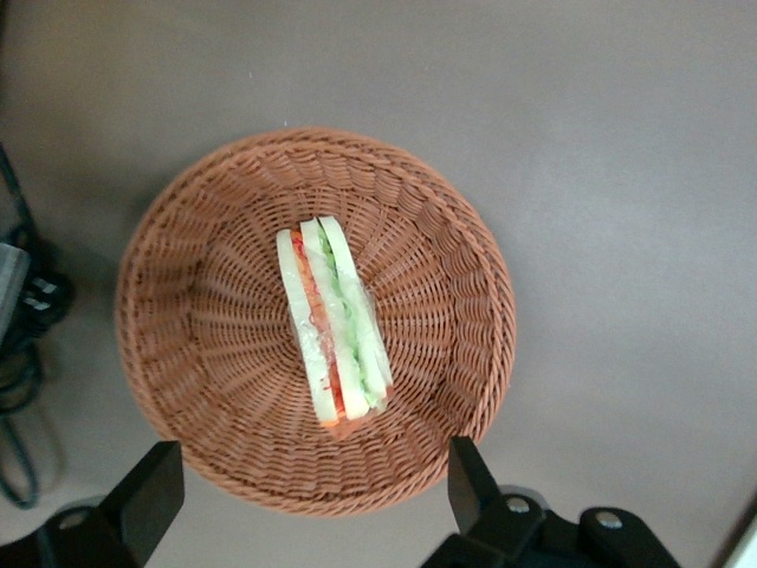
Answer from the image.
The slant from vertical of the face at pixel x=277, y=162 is 32 degrees.
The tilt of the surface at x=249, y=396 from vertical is 87 degrees.
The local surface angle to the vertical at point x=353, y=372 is 47 degrees.
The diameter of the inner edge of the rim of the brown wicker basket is 273 millimetres.
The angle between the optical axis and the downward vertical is 11 degrees.
